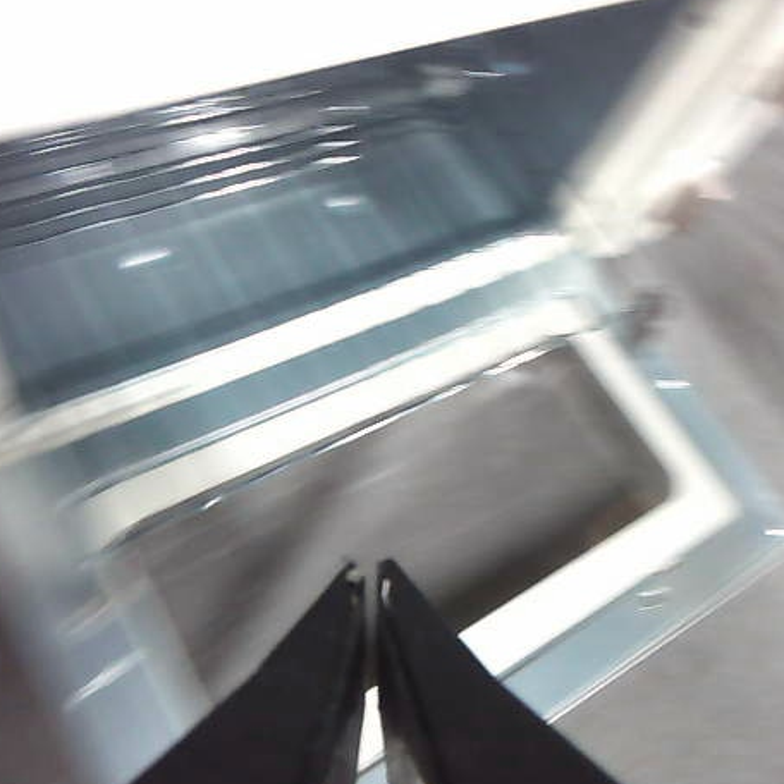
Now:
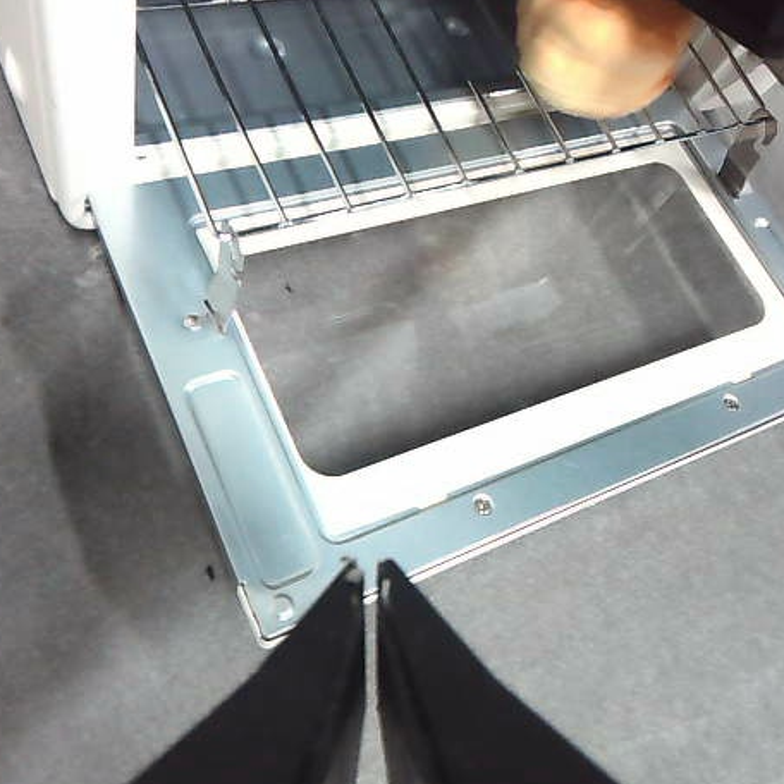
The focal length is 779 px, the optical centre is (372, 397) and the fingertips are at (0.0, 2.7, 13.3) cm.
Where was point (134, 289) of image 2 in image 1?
[11, 592]
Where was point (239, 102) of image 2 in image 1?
[116, 344]
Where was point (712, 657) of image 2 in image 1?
out of view
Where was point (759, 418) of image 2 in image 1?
[684, 614]
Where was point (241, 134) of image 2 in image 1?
[114, 389]
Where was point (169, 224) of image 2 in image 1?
[43, 508]
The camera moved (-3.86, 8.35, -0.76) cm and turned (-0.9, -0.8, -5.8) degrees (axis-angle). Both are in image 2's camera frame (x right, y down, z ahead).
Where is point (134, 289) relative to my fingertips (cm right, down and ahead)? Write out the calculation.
In image 1: (11, 592)
Lens distortion: small
With the camera's turn undone = (11, 592) rotated by (0.9, 0.8, 5.8) degrees = (8, 541)
Parallax in y = 541 - 289 = 252 px
Pixels from centre = 541 - 397 = 144 px
Depth = (focal length * move down - pixels from centre * move ahead) / parallax = (779 * 8.35 - 144 * (-0.76)) / 252 = (6504.65 - (-109.44)) / 252 = 6614.09 / 252 = 26.2 cm
Right of the camera = (x - centre x) * depth / focal length = (134 - 372) * 26.2 / 779 = -8.0 cm
Down from the camera = (y - centre y) * depth / focal length = (289 - 397) * 26.2 / 779 = -3.6 cm
From the fingertips = (right, down, depth) - fingertips = (-8.0, -3.6, 26.2) - (0.0, 2.7, 13.3) = (-8.0, -6.3, 12.9) cm
If I closed now, would that point be between the fingertips? no
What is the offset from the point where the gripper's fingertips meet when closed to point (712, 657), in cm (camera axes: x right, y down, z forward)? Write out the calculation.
In image 1: out of view, so can't triangulate
Depth by eye ~ 31.1 cm
Right of the camera = (x - centre x) * depth / focal length = (712 - 372) * 31.1 / 779 = 13.6 cm
Down from the camera = (y - centre y) * depth / focal length = (657 - 397) * 31.1 / 779 = 10.4 cm
From the fingertips = (right, down, depth) - fingertips = (13.6, 10.4, 31.1) - (0.0, 2.7, 13.3) = (13.6, 7.7, 17.8) cm
If I closed now, would that point be between the fingertips? no
